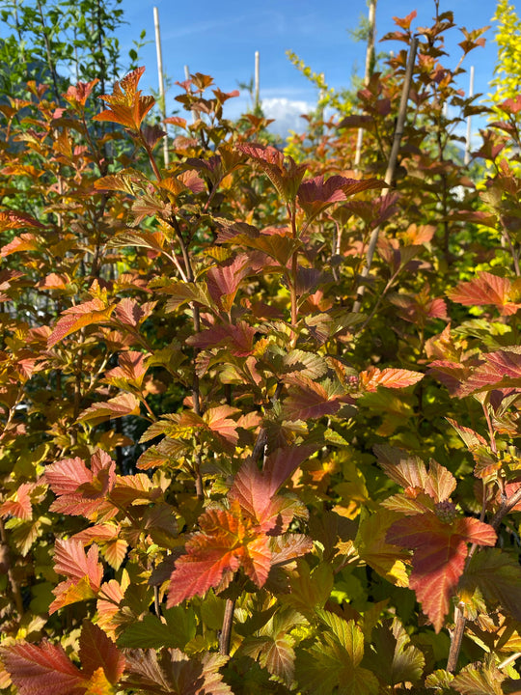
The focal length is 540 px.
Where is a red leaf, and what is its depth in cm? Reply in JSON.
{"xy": [438, 556], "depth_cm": 35.2}
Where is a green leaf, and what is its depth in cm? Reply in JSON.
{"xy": [336, 661], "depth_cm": 40.3}
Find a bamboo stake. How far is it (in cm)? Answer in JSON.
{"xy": [390, 164], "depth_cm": 96.0}
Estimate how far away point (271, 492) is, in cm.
37.0
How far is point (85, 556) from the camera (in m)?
0.504
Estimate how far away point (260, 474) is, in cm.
38.2
